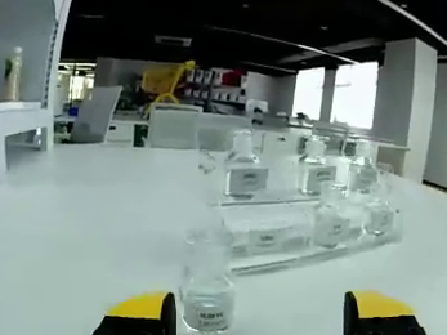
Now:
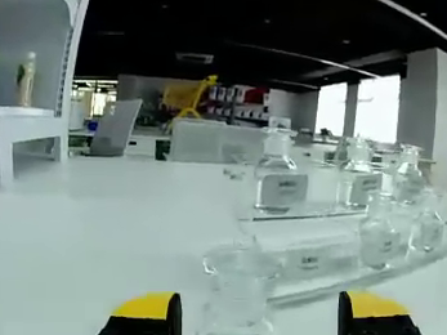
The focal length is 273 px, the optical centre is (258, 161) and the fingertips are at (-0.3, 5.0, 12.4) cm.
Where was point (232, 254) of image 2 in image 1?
[204, 231]
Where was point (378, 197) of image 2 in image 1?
[330, 187]
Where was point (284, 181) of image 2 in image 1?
[248, 173]
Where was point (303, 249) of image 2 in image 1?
[262, 229]
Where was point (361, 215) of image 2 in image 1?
[315, 202]
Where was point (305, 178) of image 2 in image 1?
[266, 171]
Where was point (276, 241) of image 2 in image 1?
[240, 223]
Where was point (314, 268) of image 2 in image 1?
[271, 245]
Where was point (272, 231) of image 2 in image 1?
[237, 214]
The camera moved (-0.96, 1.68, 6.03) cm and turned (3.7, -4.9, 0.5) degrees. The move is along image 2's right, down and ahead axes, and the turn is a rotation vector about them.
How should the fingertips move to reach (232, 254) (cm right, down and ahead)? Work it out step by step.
In image 1: (204, 231)
Lens distortion: small
Corrected for the turn = (204, 231) rotated by (-3.7, 4.9, -0.5) degrees = (228, 249)
Shift in y = 249 - 254 = -5 px, too small to triangulate
Estimated depth ~ 13.1 cm
Right of the camera ~ -1.3 cm
Down from the camera ~ 4.7 cm
From the fingertips = (right, down, depth) - fingertips = (-1.3, 4.7, 13.1) - (-0.3, 5.0, 12.4) = (-1.0, -0.3, 0.7) cm
Between the fingers? maybe
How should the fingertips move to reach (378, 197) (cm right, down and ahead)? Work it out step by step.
In image 1: (330, 187)
Lens distortion: too large to triangulate
Estimated depth ~ 30.0 cm
Right of the camera ~ 14.2 cm
Down from the camera ~ 4.3 cm
From the fingertips = (right, down, depth) - fingertips = (14.2, 4.3, 30.0) - (-0.3, 5.0, 12.4) = (14.5, -0.7, 17.6) cm
Between the fingers? no
